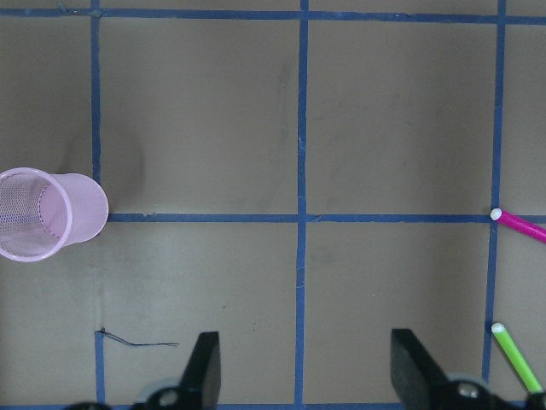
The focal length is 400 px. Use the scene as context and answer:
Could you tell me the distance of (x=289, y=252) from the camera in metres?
0.484

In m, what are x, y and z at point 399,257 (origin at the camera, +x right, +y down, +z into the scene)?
(0.154, 0.065, 0.489)

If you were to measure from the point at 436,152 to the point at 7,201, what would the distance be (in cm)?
47.5

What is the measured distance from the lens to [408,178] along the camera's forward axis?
48.2cm

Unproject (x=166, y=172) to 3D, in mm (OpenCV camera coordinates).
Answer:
(-129, -39, 473)

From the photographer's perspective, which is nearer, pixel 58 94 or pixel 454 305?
pixel 58 94

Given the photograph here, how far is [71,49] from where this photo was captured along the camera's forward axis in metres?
0.460

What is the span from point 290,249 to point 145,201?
0.184m

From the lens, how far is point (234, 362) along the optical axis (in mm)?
493

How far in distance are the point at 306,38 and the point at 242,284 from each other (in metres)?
0.303

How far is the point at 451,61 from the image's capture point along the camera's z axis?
47.2 cm

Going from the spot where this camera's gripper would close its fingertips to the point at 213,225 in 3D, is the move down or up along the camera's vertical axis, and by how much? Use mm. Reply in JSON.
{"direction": "up", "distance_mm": 34}

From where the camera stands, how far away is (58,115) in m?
0.465

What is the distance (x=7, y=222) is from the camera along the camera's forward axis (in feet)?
1.303

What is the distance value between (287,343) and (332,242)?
138 mm

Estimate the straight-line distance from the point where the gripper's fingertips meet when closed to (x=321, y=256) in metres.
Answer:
0.329

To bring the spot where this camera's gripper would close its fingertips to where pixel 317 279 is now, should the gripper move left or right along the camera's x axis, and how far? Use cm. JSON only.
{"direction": "right", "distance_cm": 4.1}

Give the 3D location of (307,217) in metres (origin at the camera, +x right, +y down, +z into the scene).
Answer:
(0.040, 0.015, 0.482)

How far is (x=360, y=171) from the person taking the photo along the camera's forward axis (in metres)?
0.479

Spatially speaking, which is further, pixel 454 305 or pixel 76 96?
pixel 454 305

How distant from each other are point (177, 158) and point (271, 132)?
0.379ft

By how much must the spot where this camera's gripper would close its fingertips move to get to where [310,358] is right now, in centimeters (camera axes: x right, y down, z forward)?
(3.3, 13.3, 33.5)

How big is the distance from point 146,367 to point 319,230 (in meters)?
0.273

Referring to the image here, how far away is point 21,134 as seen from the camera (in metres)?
0.465
